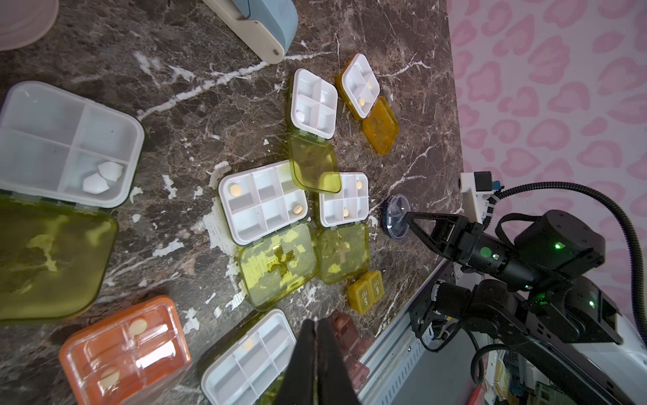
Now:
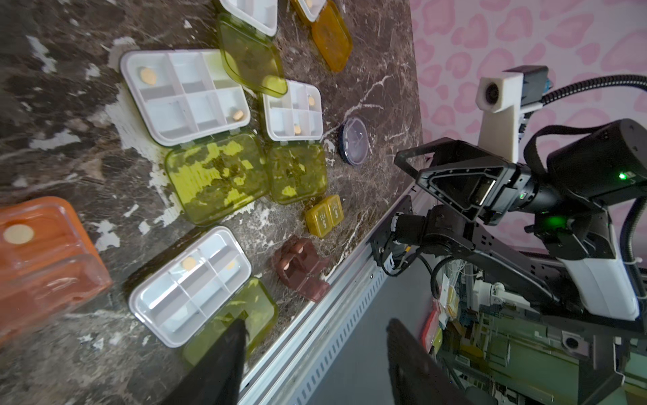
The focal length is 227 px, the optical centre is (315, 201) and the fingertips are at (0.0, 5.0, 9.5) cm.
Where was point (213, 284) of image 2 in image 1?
[265, 362]
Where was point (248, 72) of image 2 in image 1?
[307, 170]
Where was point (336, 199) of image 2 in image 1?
[378, 276]
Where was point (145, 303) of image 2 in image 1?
[211, 381]
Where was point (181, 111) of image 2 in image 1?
[255, 214]
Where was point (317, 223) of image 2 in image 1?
[358, 300]
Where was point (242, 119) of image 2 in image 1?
[301, 213]
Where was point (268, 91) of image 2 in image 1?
[324, 192]
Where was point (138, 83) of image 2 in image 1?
[227, 196]
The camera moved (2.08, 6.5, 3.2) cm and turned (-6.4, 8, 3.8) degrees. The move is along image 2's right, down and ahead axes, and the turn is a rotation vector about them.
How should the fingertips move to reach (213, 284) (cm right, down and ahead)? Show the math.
In image 1: (265, 362)
Lens distortion: small, but non-square pixels can throw off triangulation
Depth by eye ≈ 21.6 cm
Right of the camera ≈ -9.7 cm
Down from the camera ≈ 7.3 cm
From the fingertips = (right, down, depth) − fingertips = (-9.7, 7.3, 21.6) − (0.0, 5.0, 9.5) = (-9.7, 2.3, 12.1) cm
If I closed now, would that point be between the fingertips? no
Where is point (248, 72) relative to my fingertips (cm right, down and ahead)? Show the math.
In image 1: (307, 170)
Lens distortion: small, but non-square pixels can throw off triangulation
Depth by eye ≈ 21.9 cm
Right of the camera ≈ -6.5 cm
Down from the camera ≈ -11.7 cm
From the fingertips = (right, down, depth) − fingertips = (-6.5, -11.7, 21.9) − (0.0, 5.0, 9.5) = (-6.5, -16.7, 12.4) cm
If I closed now, would that point be between the fingertips? no
